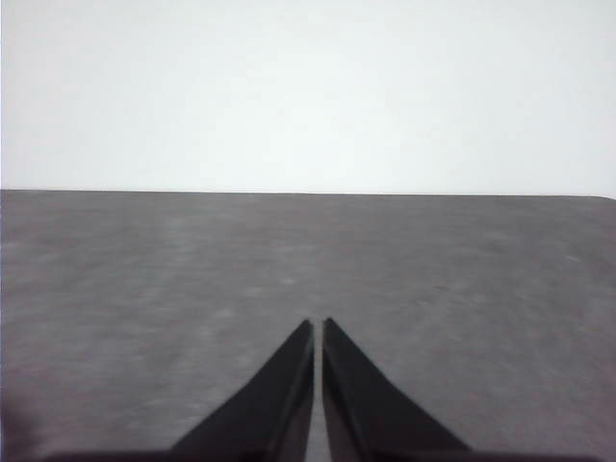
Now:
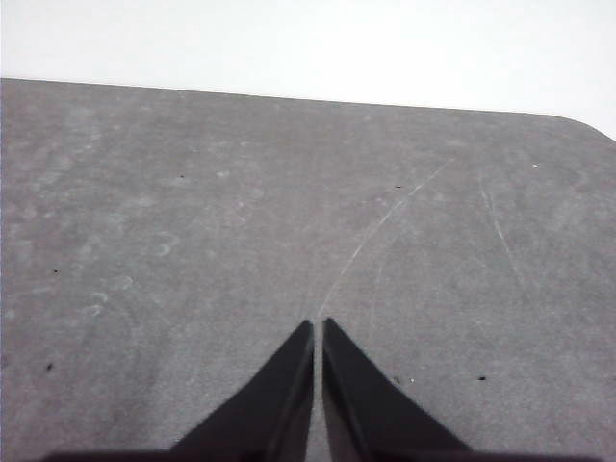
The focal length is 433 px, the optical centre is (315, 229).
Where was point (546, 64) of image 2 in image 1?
[583, 155]
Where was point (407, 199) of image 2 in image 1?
[446, 298]
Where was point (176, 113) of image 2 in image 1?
[252, 215]
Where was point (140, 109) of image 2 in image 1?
[224, 213]
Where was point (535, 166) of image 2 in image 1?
[571, 258]
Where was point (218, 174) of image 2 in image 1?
[287, 277]
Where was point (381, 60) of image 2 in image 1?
[426, 159]
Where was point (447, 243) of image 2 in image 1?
[479, 344]
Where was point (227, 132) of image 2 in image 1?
[293, 233]
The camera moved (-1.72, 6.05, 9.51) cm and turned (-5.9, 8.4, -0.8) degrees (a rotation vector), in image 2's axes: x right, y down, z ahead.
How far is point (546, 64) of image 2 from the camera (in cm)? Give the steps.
In image 1: (583, 155)
Lens distortion: small
Corrected for the turn = (583, 155) rotated by (5.9, -8.4, 0.8) degrees = (508, 119)
Parallax in y = 119 - 64 = 55 px
Pixels from centre = 119 - 229 = -110 px
Depth = (focal length * move down - pixels from centre * move ahead) / parallax = (433 * 6.05 - (-110) * 9.51) / 55 = (2619.65 - (-1046.1)) / 55 = 3665.75 / 55 = 66.7 cm
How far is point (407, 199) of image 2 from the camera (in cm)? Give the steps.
In image 1: (446, 298)
Lens distortion: small
Corrected for the turn = (446, 298) rotated by (5.9, -8.4, 0.8) degrees = (377, 253)
Parallax in y = 253 - 199 = 54 px
Pixels from centre = 253 - 229 = 24 px
Depth = (focal length * move down - pixels from centre * move ahead) / parallax = (433 * 6.05 - 24 * 9.51) / 54 = (2619.65 - 228.24) / 54 = 2391.41 / 54 = 44.3 cm
